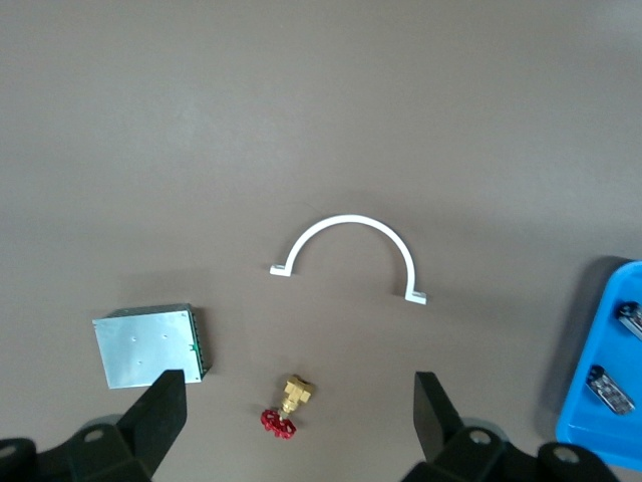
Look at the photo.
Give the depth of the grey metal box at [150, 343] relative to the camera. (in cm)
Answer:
50.2 cm
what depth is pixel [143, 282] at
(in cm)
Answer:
52.8 cm
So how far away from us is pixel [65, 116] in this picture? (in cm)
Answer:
49.6 cm
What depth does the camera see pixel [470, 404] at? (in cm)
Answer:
52.7 cm
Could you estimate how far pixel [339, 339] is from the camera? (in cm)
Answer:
52.4 cm
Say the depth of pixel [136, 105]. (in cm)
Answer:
48.8 cm
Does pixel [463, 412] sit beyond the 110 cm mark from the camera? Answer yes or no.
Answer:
no
